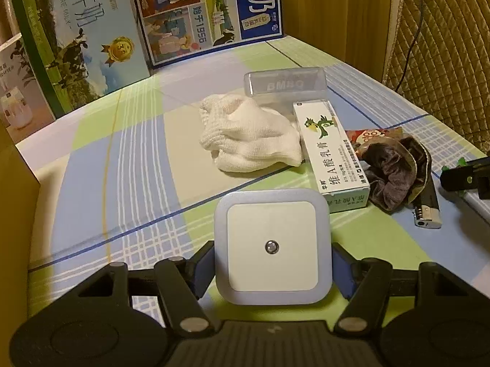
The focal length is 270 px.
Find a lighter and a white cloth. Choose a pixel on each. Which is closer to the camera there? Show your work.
Lighter: pixel (427, 210), depth ~ 19.0 cm
White cloth: pixel (244, 136), depth ~ 22.3 cm
Comparison: 19.0 < 22.3
Closer to the camera: lighter
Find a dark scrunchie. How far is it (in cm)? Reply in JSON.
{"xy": [397, 172], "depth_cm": 18.3}
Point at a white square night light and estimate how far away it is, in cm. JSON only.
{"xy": [271, 246], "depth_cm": 13.1}
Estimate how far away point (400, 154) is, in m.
0.188
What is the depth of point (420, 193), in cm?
20.1
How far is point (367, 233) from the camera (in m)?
0.192
